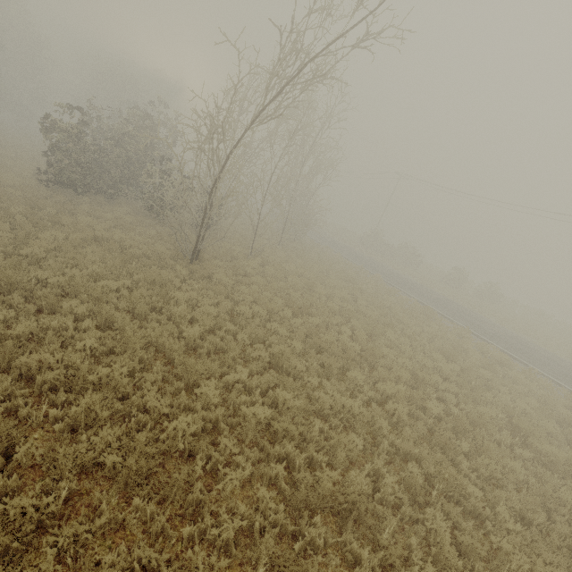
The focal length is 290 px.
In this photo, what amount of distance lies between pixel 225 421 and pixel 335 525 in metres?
2.66

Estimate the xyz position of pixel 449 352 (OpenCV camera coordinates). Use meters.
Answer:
(7.24, 2.96, 12.70)

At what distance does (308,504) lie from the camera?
15.3ft

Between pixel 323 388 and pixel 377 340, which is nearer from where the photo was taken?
pixel 323 388

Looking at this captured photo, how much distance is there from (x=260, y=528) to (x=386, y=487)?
8.72ft

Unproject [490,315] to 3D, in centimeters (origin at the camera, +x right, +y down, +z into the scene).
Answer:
(1883, 276, 2638)

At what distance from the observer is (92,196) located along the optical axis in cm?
1788

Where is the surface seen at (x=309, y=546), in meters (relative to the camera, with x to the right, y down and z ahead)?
(0.36, 3.96, 4.35)

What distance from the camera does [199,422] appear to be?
17.9ft

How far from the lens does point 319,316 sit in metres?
12.3

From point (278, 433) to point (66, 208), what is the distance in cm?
1505

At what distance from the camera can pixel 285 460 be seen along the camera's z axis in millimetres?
5172

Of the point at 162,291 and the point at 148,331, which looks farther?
the point at 162,291

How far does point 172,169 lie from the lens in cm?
1744

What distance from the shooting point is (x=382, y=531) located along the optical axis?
4746 millimetres

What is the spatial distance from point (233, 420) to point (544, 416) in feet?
38.5

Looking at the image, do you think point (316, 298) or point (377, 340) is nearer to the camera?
point (377, 340)

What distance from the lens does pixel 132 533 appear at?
385 centimetres

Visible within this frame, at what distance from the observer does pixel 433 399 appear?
9.37m

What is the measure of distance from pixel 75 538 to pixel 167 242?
1272 centimetres

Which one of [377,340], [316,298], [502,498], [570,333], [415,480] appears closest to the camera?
[415,480]

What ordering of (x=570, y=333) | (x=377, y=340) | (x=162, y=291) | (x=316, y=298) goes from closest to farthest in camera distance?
(x=162, y=291)
(x=377, y=340)
(x=316, y=298)
(x=570, y=333)
